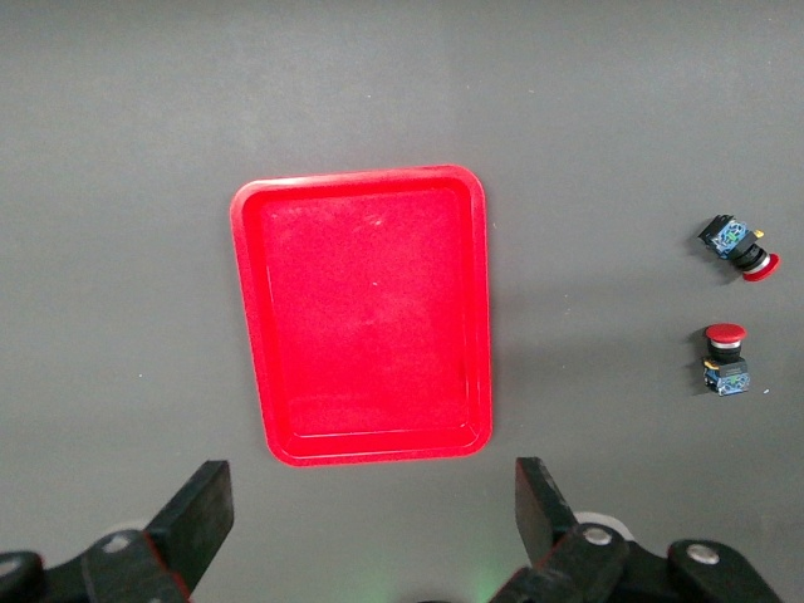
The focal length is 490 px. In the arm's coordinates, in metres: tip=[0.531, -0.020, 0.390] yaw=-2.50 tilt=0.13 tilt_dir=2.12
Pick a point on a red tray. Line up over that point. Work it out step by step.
Red tray: pixel (364, 314)
Spot straight below the gripper: (400, 285)
Gap right in the image ~ -0.042 m
Gap up in the image ~ -0.033 m
Image right, in the arm's axes = (cos(yaw), sin(yaw)) = (cos(-2.50), sin(-2.50)) = (-0.801, -0.598)
Image up, in the arm's axes = (-sin(yaw), cos(yaw)) = (0.598, -0.801)
Move = gap right * image right + gap up * image up = -0.042 * (-0.801, -0.598) + (-0.033) * (0.598, -0.801) = (0.014, 0.052) m
Target = tip + move = (0.531, -0.020) + (0.014, 0.052) = (0.545, 0.032) m
Distance to move = sqrt(0.014**2 + 0.052**2) = 0.054 m
Already lined up (within 0.02 m)? 0.054 >= 0.02, so no
